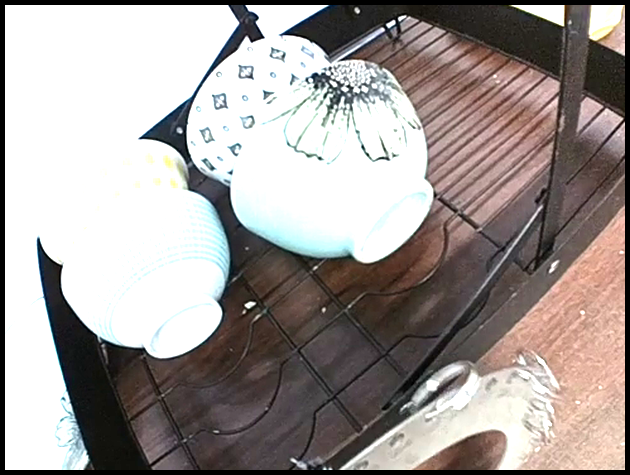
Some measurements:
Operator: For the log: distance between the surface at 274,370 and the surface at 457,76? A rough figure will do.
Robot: about 27 cm
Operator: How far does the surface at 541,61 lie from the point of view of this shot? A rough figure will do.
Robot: about 28 cm
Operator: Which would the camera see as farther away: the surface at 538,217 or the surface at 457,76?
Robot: the surface at 457,76
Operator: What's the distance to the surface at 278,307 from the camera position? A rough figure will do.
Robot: about 28 cm
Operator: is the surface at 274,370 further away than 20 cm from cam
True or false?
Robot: true
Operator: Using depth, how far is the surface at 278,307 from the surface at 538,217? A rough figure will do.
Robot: about 18 cm
